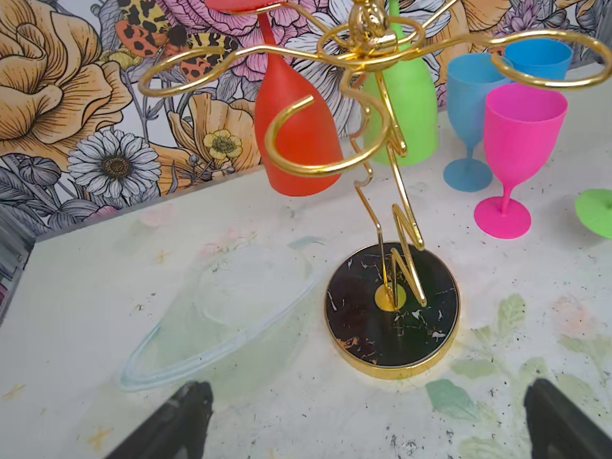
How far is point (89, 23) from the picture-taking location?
0.510 meters

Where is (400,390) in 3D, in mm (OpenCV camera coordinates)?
(96, 149, 357)

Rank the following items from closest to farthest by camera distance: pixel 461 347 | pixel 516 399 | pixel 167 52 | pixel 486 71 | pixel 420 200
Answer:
1. pixel 516 399
2. pixel 461 347
3. pixel 486 71
4. pixel 420 200
5. pixel 167 52

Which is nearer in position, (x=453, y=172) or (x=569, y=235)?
(x=569, y=235)

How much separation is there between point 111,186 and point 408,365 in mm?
563

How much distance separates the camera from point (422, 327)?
0.369 meters

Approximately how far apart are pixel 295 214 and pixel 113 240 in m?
0.284

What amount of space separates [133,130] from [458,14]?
1.901 ft

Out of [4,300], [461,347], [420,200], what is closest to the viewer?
[461,347]

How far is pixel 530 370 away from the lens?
0.331 meters

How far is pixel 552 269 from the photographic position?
1.279 feet

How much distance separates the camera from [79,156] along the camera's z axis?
624 mm

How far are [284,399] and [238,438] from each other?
0.165ft

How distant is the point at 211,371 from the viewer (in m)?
0.427

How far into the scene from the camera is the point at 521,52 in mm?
442

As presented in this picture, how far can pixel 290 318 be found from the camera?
44.4 cm

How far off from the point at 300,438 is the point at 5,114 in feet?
1.855

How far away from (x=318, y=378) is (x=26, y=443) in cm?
29.7

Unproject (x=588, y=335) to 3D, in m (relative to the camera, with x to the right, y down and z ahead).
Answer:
(0.294, 0.105, 0.335)

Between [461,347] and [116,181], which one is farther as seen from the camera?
[116,181]

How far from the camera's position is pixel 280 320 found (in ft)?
1.459

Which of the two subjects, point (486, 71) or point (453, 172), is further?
point (453, 172)

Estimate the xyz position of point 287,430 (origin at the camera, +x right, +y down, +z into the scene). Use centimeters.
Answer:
(-1.4, 17.8, 36.5)
